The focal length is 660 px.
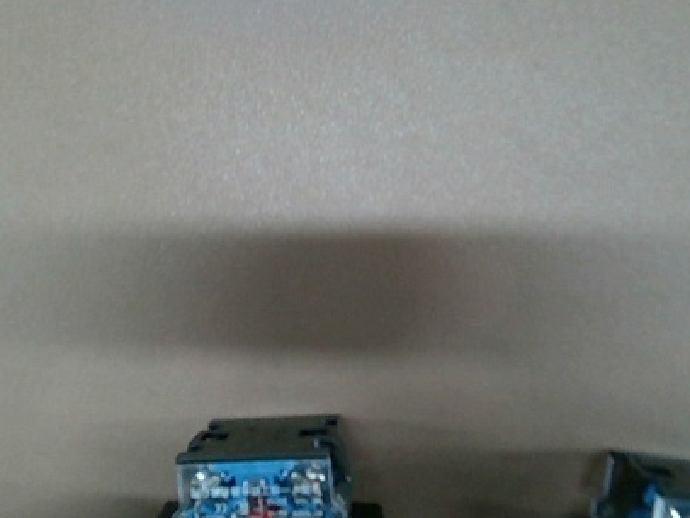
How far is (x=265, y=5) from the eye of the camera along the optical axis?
6.05 inches

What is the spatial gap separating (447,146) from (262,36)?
5.0 cm

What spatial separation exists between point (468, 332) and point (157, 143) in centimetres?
8.6

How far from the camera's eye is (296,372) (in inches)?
6.24

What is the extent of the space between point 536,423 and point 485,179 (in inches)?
2.33

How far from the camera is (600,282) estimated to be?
0.505 feet

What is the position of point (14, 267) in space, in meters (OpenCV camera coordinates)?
(-0.082, 0.002, 0.160)

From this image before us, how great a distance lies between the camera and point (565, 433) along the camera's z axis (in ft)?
0.513

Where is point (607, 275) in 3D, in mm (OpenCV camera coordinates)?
(60, 4, 154)

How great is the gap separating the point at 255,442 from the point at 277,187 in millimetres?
59

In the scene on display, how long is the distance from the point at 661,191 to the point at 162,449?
13.4cm

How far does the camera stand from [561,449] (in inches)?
6.17

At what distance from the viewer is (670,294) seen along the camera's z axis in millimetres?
153

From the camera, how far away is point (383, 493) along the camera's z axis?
0.159 metres

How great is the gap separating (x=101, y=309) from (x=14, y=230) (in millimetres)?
29

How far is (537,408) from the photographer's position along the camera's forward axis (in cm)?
15.6

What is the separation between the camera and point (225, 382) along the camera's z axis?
15.9cm

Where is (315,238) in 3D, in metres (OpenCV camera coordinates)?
(-0.007, -0.005, 0.156)
